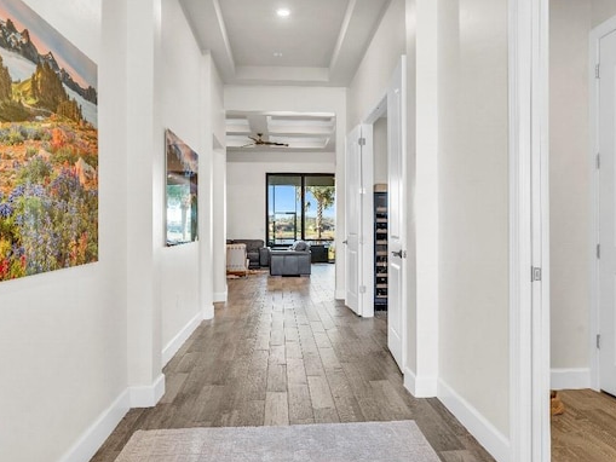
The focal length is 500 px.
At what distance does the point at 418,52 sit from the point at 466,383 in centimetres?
196

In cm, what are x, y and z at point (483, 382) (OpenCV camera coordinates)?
(84, 73, 239)

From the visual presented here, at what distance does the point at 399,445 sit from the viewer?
2.36m

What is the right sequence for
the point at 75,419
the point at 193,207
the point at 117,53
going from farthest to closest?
the point at 193,207 > the point at 117,53 > the point at 75,419

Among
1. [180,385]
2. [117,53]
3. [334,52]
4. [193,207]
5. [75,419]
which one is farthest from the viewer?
[334,52]

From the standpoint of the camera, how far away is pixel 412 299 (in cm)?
319

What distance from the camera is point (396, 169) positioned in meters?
3.79

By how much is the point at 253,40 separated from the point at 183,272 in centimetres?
260

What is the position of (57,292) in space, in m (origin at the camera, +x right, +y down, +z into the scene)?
(-0.97, 0.24, 1.98)

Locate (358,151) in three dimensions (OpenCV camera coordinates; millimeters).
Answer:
(568, -883, 5590)

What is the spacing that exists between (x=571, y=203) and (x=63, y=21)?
3.02 meters

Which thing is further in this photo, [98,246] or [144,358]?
[144,358]

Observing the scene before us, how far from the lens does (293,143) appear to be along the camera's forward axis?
11.9 metres

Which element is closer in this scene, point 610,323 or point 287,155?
point 610,323

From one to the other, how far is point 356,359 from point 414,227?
1299 mm

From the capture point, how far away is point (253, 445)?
93.7 inches

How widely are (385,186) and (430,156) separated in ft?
8.69

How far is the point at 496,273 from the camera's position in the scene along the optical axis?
2255 mm

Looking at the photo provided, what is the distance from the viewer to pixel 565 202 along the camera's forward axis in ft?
10.6

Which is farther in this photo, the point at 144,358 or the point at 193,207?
the point at 193,207

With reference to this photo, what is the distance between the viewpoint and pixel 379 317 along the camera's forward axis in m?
5.61

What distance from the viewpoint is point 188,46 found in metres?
4.64

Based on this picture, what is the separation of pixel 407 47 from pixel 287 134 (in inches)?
286
